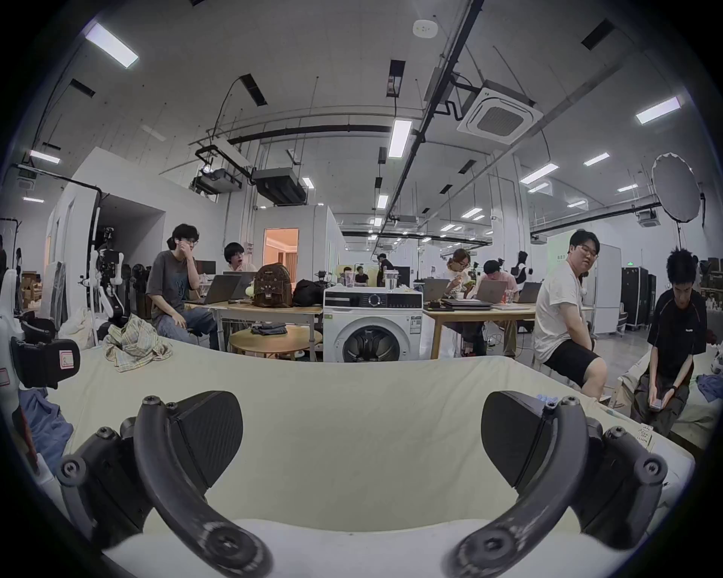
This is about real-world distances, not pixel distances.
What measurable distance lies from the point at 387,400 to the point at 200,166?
21.712 ft

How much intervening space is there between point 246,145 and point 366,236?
516.3 centimetres

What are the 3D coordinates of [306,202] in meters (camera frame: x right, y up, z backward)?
(-1.747, 2.786, -6.347)

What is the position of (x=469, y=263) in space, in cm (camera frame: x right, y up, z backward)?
(116.5, 27.8, -211.2)

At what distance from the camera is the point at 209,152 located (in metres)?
3.561

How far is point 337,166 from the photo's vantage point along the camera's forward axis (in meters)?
6.576

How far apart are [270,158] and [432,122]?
4.867 metres

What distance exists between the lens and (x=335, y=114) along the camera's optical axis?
3.200 meters

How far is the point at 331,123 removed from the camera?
3.899 meters

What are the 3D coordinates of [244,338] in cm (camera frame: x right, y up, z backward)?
(-92.0, -39.0, -150.0)

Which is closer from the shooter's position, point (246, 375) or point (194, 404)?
point (194, 404)

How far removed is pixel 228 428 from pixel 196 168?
6.807m

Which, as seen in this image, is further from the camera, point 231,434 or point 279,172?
point 279,172

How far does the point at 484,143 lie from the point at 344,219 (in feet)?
18.086

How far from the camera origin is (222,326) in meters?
1.445

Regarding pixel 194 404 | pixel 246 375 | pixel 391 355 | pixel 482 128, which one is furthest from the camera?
pixel 482 128

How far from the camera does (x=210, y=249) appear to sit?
4.808 m

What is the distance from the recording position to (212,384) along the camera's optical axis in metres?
0.533

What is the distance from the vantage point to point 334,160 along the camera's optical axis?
624.0cm

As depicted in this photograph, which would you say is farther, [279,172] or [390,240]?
[390,240]

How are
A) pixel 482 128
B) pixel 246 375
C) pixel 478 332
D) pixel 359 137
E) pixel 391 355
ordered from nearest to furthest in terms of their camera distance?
pixel 246 375, pixel 391 355, pixel 478 332, pixel 482 128, pixel 359 137

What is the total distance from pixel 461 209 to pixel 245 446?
8.713 metres

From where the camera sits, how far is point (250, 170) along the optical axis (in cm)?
493.0
